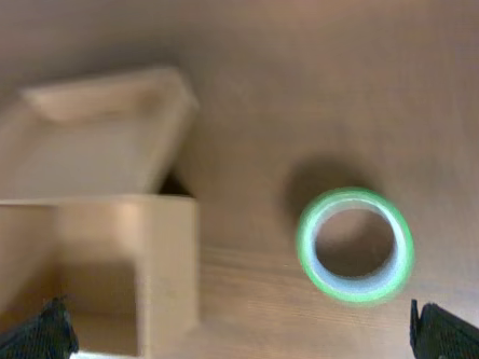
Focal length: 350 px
The image puts the box near x=89, y=238 at a depth of 426 millimetres.
Compared with the fingertips, the box near x=89, y=238 sits off to the side by 193 millimetres to the left.
